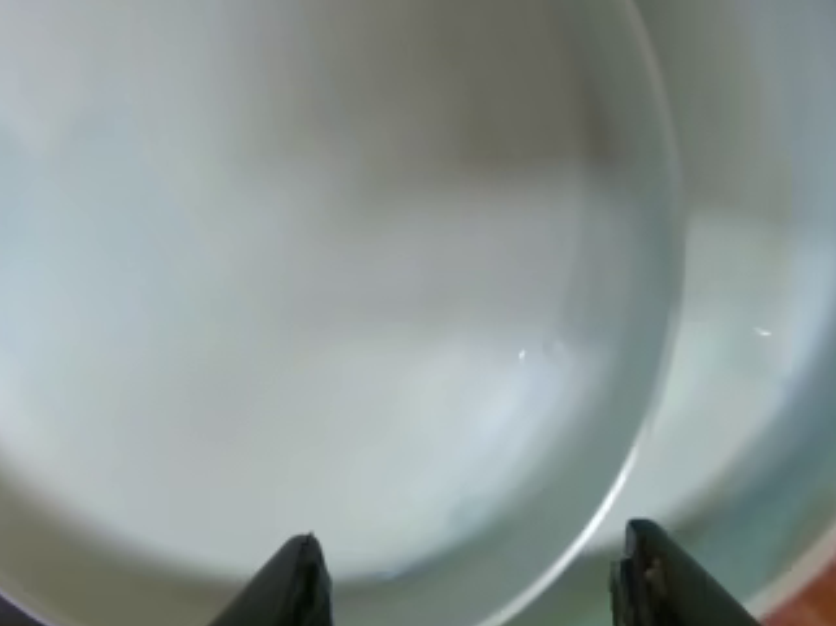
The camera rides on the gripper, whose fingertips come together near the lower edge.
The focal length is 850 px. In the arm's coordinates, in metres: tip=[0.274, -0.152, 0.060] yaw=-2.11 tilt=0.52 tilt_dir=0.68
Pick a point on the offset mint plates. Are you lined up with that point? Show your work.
Offset mint plates: pixel (227, 214)
Going straight down, the gripper lands at: (618, 411)
Error right in the picture ≈ -0.075 m
Error up in the picture ≈ 0.031 m
Picture right, in the arm's axes = (cos(yaw), sin(yaw)) = (cos(-2.11), sin(-2.11)) = (-0.513, -0.858)
Picture up, in the arm's axes = (-sin(yaw), cos(yaw)) = (0.858, -0.513)
Move = error right × picture right + error up × picture up = -0.075 × (-0.513, -0.858) + 0.031 × (0.858, -0.513) = (0.065, 0.048) m
Target = tip + move = (0.274, -0.152) + (0.065, 0.048) = (0.339, -0.104) m
Length of the move = √(0.065² + 0.048²) = 0.081 m
Lined up (within 0.02 m)? 0.081 ≥ 0.02, so no
